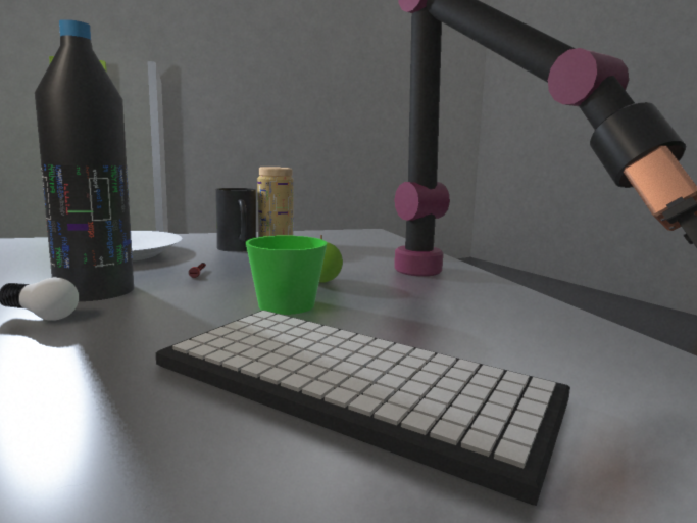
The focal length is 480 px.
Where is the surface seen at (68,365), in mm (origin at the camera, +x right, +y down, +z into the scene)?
(-229, 85, 401)

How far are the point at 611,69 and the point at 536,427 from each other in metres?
0.392

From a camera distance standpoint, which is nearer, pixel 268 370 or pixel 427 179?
pixel 268 370

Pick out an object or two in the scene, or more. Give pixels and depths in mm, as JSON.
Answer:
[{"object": "bulb", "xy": [42, 297], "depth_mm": 477}, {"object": "jar", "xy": [276, 201], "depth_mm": 867}, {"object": "cup", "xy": [286, 272], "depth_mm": 514}, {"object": "mug", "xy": [235, 218], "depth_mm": 838}]

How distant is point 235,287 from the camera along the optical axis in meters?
0.633

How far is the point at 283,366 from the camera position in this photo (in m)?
0.368

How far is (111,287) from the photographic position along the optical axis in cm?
57.3

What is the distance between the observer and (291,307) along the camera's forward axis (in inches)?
20.94

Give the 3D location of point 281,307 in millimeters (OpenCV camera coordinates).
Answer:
(-74, 51, 531)

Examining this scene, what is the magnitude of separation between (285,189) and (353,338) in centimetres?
50.1

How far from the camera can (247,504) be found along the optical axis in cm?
25.0

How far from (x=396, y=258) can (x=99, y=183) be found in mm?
411

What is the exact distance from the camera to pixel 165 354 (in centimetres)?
39.4

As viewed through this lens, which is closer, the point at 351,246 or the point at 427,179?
the point at 427,179

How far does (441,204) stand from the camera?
0.708 meters

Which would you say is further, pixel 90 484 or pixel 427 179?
pixel 427 179

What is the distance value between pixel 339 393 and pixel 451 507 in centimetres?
10.5

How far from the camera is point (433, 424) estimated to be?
11.74 inches
